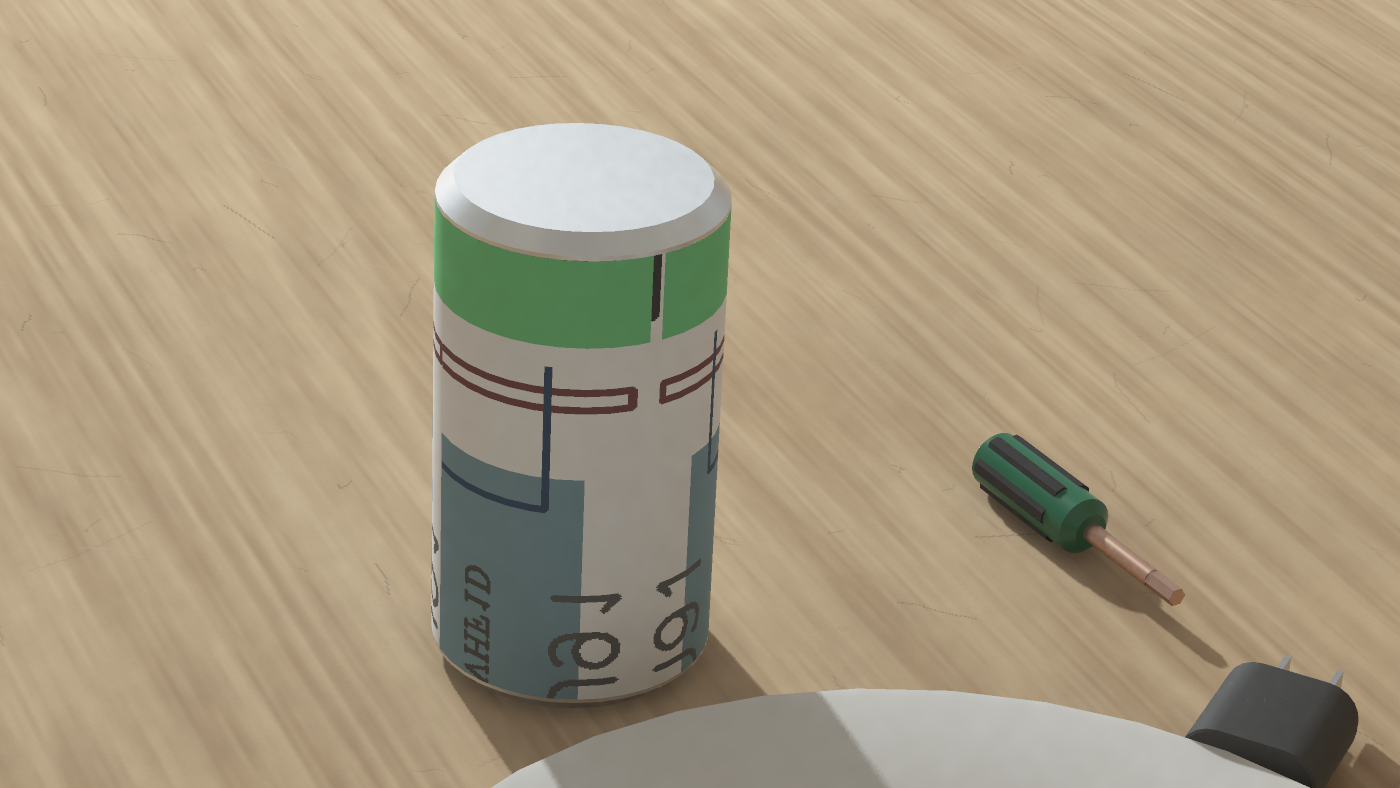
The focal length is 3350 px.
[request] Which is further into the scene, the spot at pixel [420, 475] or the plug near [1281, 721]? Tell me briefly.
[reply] The spot at pixel [420, 475] is farther.
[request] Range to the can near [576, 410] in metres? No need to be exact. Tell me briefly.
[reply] I'd estimate 0.73 m.
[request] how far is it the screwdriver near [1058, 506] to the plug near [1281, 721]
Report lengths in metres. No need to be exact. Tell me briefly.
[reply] Around 0.11 m.
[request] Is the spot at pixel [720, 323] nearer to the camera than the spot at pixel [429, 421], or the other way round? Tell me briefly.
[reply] The spot at pixel [720, 323] is in front.
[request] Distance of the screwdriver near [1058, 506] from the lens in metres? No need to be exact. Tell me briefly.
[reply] The screwdriver near [1058, 506] sits about 0.84 m away.
